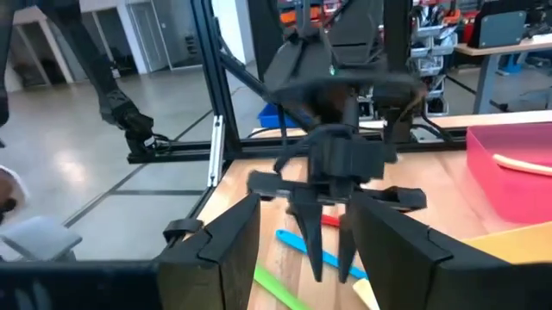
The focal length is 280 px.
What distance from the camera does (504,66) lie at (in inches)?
119.71

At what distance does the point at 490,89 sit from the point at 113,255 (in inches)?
112.60

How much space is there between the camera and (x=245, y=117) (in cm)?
310.6

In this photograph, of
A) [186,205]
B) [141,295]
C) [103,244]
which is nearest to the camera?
[141,295]

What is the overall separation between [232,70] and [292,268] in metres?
0.38

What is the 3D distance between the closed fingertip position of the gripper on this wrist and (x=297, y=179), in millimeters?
424

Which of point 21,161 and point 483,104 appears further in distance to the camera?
point 21,161

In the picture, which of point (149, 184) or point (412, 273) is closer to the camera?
point (412, 273)

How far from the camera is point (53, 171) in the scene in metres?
2.81

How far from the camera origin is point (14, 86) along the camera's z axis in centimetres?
483.7

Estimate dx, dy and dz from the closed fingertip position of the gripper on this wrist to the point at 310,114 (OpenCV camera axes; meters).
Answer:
(0.023, -0.061, 0.175)

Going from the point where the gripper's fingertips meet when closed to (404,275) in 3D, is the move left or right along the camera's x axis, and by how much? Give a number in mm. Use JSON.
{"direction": "right", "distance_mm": 21}

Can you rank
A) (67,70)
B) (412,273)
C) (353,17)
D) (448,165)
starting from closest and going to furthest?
(412,273) < (353,17) < (448,165) < (67,70)

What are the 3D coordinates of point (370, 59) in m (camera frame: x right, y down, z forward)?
(0.101, -0.105, 0.302)

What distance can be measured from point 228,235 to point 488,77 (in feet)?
8.67

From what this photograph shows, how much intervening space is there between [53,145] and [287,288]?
426.8 centimetres

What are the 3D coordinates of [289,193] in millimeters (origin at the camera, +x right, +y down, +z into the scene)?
(12, 37, 280)

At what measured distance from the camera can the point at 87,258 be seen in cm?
163.4

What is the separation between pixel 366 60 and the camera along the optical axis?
300 millimetres

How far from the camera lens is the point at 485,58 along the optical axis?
2029 millimetres

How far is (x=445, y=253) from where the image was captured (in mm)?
61

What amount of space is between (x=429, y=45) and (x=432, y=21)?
144 millimetres

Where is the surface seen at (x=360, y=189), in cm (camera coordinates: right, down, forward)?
(8.6, 3.3, 28.7)

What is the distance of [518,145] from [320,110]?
434 millimetres

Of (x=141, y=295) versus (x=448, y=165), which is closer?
(x=141, y=295)

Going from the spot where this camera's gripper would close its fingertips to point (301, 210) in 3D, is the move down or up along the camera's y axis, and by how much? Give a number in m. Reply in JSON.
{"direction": "down", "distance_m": 0.034}

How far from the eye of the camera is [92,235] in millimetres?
1823
